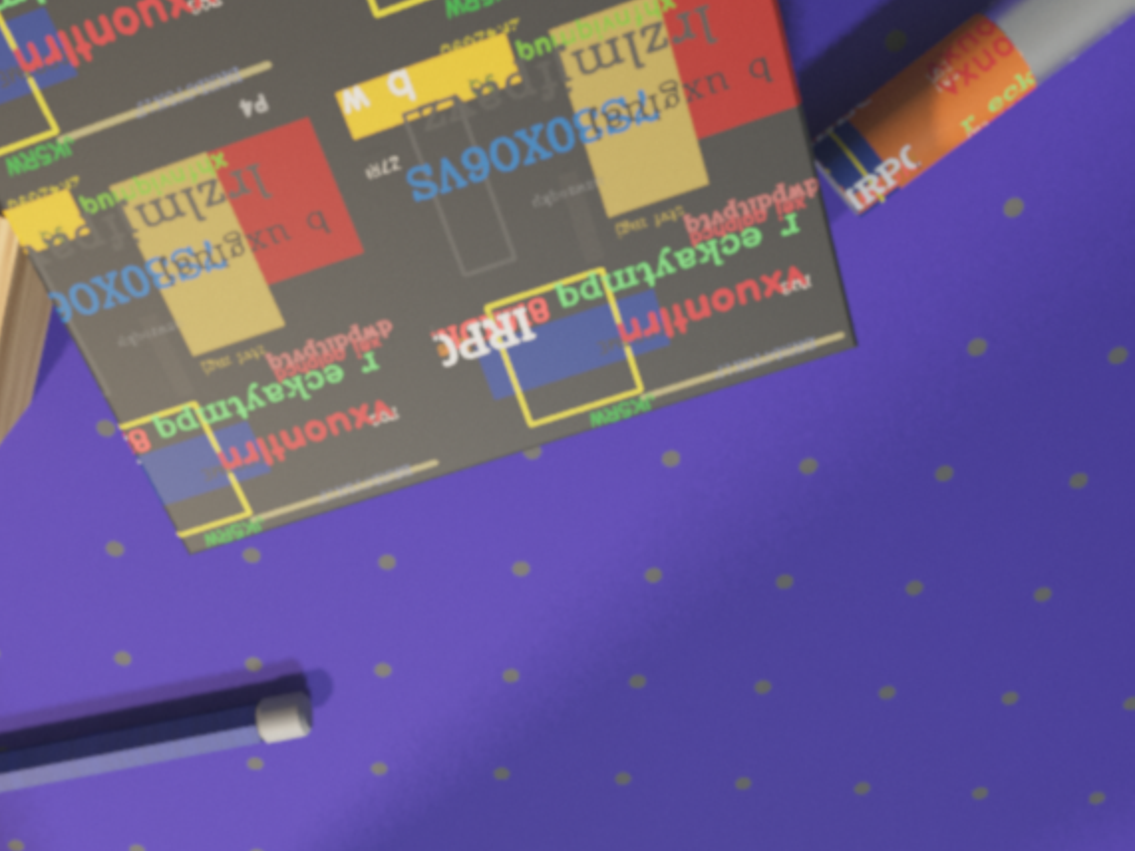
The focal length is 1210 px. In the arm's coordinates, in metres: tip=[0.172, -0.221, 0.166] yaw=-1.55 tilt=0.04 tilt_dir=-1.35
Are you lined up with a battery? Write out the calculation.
Battery: pixel (978, 70)
Where the gripper would land: (515, 352)
Error right in the image ≈ 0.069 m
Error up in the image ≈ 0.032 m
Image right, in the arm's axes = (cos(yaw), sin(yaw)) = (cos(-1.55), sin(-1.55)) = (0.021, -1.000)
Image up, in the arm's axes = (-sin(yaw), cos(yaw)) = (1.000, 0.021)
Move = error right × image right + error up × image up = 0.069 × (0.021, -1.000) + 0.032 × (1.000, 0.021) = (0.033, -0.068) m
Goal = tip + move = (0.172, -0.221) + (0.033, -0.068) = (0.205, -0.289) m
Distance to move = √(0.033² + (-0.068)²) = 0.076 m
Lined up (within 0.02 m)? 0.076 ≥ 0.02, so no
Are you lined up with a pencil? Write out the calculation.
Pencil: pixel (124, 748)
Where the gripper would land: (515, 352)
Error right in the image ≈ -0.078 m
Error up in the image ≈ -0.094 m
Image right, in the arm's axes = (cos(yaw), sin(yaw)) = (cos(-1.55), sin(-1.55)) = (0.021, -1.000)
Image up, in the arm's axes = (-sin(yaw), cos(yaw)) = (1.000, 0.021)
Move = error right × image right + error up × image up = -0.078 × (0.021, -1.000) + (-0.094) × (1.000, 0.021) = (-0.096, 0.076) m
Goal = tip + move = (0.172, -0.221) + (-0.096, 0.076) = (0.076, -0.145) m
Distance to move = √((-0.096)² + 0.076²) = 0.122 m
Lined up (within 0.02 m)? 0.122 ≥ 0.02, so no
